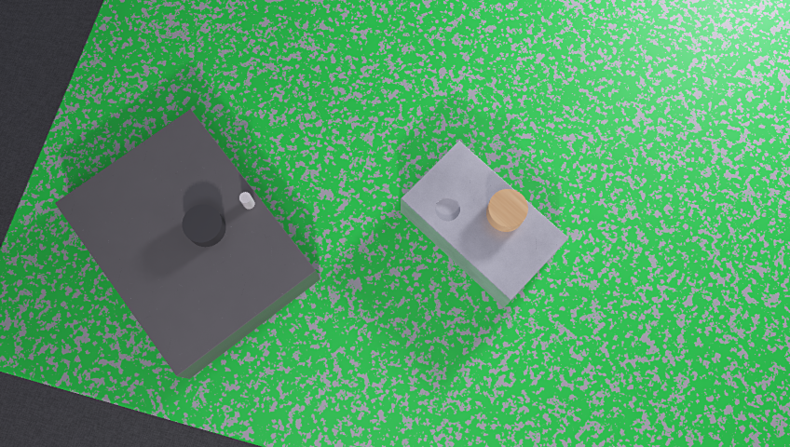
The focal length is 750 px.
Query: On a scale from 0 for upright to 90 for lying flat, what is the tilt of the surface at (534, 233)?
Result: 90 deg.
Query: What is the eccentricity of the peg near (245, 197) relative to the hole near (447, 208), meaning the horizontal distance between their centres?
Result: 7.3 inches.
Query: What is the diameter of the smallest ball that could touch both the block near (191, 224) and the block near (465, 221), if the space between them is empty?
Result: 4.1 inches.
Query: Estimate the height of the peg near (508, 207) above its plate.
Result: 0.7 inches.
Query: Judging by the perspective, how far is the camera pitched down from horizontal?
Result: 75 deg.
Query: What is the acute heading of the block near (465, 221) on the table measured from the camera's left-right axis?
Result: 44 deg.
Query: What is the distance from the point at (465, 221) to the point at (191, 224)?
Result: 9.9 inches.
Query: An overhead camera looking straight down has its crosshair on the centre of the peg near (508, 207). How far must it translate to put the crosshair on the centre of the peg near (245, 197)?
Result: 9.5 inches.
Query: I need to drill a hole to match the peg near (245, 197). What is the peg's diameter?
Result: 0.4 inches.
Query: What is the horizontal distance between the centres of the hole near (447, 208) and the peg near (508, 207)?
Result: 2.1 inches.
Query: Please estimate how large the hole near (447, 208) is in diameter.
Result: 0.9 inches.
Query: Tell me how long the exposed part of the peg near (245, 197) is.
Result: 0.8 inches.
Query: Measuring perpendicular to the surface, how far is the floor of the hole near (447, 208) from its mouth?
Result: 0.2 inches.
